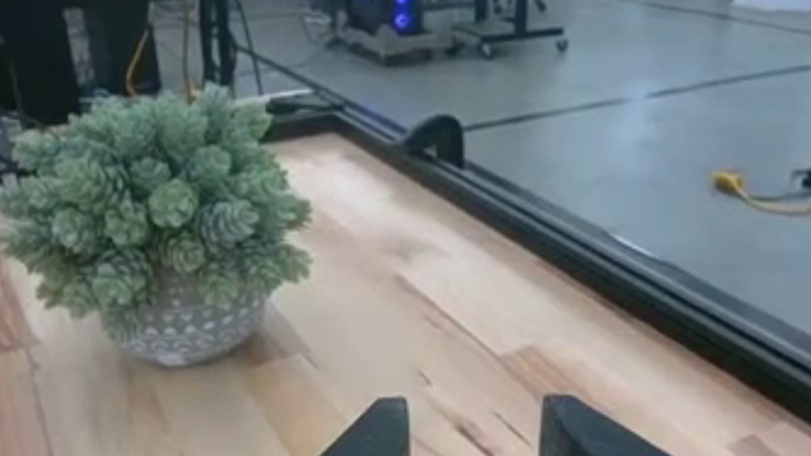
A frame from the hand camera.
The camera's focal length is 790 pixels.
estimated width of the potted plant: 127 mm
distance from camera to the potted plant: 353 mm
